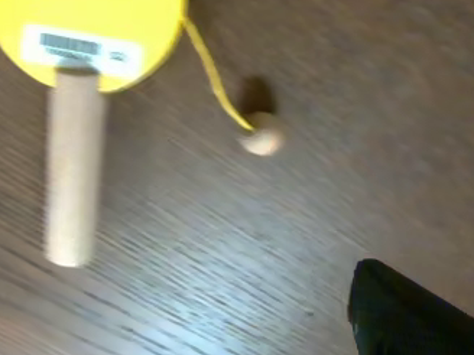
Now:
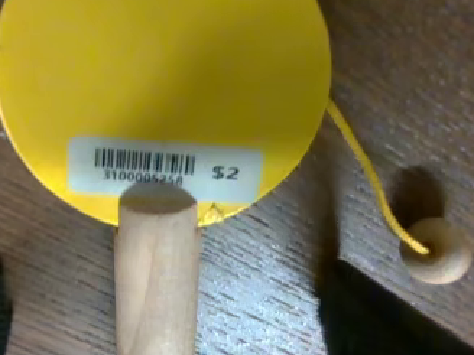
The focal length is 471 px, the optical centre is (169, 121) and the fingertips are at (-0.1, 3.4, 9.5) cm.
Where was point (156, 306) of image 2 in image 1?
[72, 140]
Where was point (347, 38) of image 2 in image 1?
out of view
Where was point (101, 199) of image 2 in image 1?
[43, 67]
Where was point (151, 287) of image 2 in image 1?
[69, 127]
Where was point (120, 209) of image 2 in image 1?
[54, 75]
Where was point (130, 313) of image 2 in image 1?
[56, 144]
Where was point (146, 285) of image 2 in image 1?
[67, 125]
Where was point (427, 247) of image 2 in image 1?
[253, 126]
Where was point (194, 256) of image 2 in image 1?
[98, 111]
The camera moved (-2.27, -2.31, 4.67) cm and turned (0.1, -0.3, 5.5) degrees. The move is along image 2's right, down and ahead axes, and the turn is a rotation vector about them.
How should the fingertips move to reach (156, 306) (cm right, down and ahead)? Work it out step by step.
Match in image 1: (72, 140)
Lens distortion: small
Corrected for the turn = (72, 140) rotated by (-0.1, 0.3, -5.5) degrees = (77, 150)
Parallax in y = 150 - 306 = -156 px
Pixels from centre = 150 - 121 = 29 px
Depth = (focal length × move down - pixels from centre × move ahead) / parallax = (471 × (-2.31) - 29 × 4.67) / (-156) = (-1088.01 - 135.43) / (-156) = -1223.44 / (-156) = 7.8 cm
Right of the camera = (x - centre x) × depth / focal length = (156 - 169) × 7.8 / 471 = -0.2 cm
Down from the camera = (y - centre y) × depth / focal length = (306 - 121) × 7.8 / 471 = 3.1 cm
From the fingertips = (right, down, depth) - fingertips = (-0.2, 3.1, 7.8) - (-0.1, 3.4, 9.5) = (-0.1, -0.3, -1.7) cm
Between the fingers? yes
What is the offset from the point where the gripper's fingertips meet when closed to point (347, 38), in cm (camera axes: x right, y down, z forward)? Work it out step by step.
Match in image 1: out of view, so can't triangulate
Estimated depth ≈ 7.6 cm
Right of the camera = (x - centre x) × depth / focal length = (347 - 169) × 7.6 / 471 = 2.9 cm
Down from the camera = (y - centre y) × depth / focal length = (38 - 121) × 7.6 / 471 = -1.3 cm
From the fingertips = (right, down, depth) - fingertips = (2.9, -1.3, 7.6) - (-0.1, 3.4, 9.5) = (3.0, -4.7, -1.9) cm
Between the fingers? no
